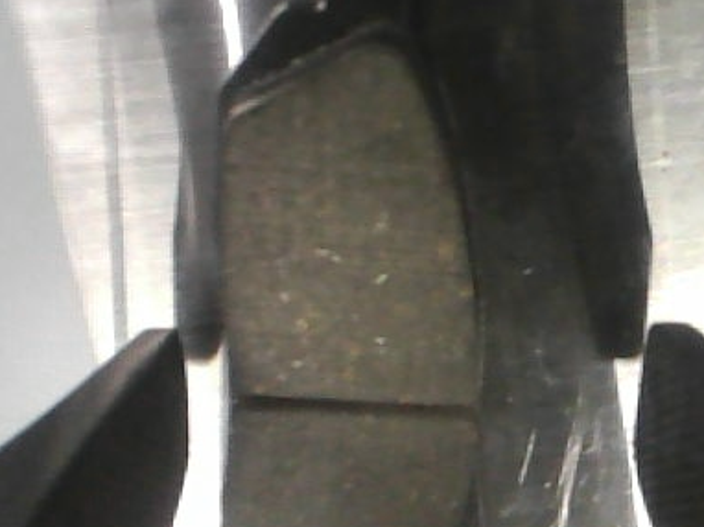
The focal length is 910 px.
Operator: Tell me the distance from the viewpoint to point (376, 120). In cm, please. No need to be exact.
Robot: About 10 cm
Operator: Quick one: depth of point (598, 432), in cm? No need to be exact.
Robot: About 14 cm
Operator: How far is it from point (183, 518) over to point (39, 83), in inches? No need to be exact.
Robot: About 3 in
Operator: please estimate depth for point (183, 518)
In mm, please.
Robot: About 156 mm
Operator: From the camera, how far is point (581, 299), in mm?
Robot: About 130 mm
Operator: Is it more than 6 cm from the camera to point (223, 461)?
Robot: Yes
